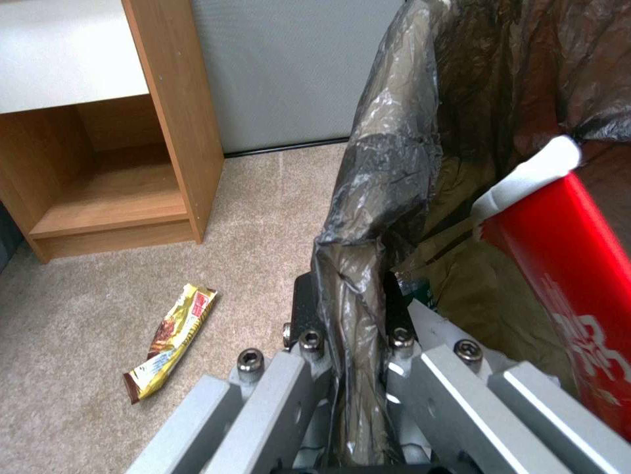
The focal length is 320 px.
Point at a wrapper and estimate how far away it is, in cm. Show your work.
Location: (183, 321)
Endpoints: (155, 334), (183, 354)
Apparent size = √((183 - 155)² + (354 - 334)²) = 34 px
Physical size ≈ 5.6 cm
Depth = focal length · physical size / apparent size = 320 · 5.6 / 34 = 52.7 cm
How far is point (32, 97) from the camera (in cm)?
51.4
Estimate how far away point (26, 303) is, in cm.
59.9
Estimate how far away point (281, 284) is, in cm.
57.9
